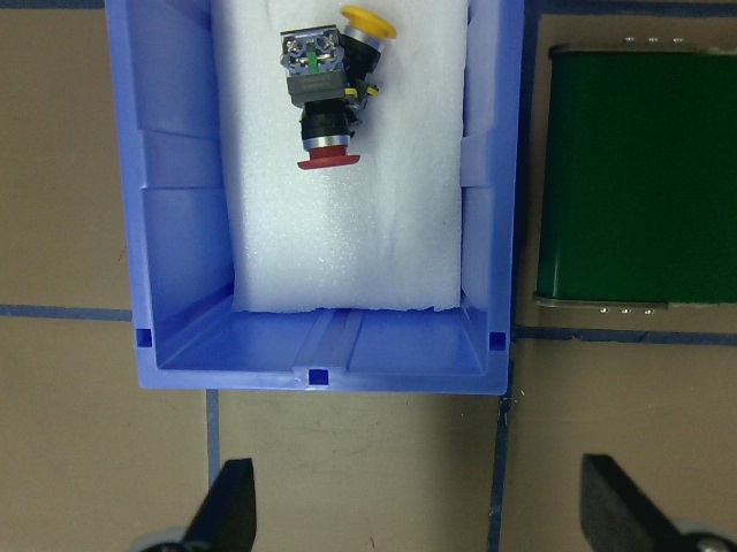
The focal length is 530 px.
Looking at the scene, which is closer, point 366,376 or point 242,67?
point 366,376

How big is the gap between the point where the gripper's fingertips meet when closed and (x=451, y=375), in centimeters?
12.6

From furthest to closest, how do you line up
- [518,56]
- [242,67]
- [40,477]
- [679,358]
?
[40,477], [679,358], [242,67], [518,56]

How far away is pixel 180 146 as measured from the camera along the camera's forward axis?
31.4 cm

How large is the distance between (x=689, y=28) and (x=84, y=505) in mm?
611

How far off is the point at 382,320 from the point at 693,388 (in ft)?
0.84

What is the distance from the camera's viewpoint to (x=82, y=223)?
419 mm

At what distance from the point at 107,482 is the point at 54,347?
0.13 meters

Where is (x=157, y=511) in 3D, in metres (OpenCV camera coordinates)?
(-0.186, 0.203, 0.463)

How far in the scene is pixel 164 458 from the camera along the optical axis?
0.45m

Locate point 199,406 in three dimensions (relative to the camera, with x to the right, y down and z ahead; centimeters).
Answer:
(-14.2, 10.7, 44.3)

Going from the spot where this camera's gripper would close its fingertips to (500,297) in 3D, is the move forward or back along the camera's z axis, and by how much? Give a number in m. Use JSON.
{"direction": "forward", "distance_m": 0.115}

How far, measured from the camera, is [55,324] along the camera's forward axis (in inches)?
17.17

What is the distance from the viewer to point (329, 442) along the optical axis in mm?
443

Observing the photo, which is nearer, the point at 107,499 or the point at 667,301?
the point at 667,301

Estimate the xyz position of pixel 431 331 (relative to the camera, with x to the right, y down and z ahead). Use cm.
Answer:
(3.9, 3.6, 35.3)

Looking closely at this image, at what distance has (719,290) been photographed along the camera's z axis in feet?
1.08

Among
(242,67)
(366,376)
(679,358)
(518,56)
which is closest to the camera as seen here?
(518,56)

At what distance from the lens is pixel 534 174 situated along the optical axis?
393mm

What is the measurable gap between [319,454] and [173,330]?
0.636ft

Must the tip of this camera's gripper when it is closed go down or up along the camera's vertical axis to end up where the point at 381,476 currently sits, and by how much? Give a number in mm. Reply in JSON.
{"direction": "down", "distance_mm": 109}

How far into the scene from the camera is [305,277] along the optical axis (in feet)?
1.25

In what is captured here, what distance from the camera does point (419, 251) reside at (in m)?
0.38

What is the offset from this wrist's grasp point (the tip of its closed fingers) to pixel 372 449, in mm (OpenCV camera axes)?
(-12, 84, 282)

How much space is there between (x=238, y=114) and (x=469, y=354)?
22.2 cm

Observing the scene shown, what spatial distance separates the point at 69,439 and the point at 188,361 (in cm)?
23.5

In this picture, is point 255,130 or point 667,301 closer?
point 667,301
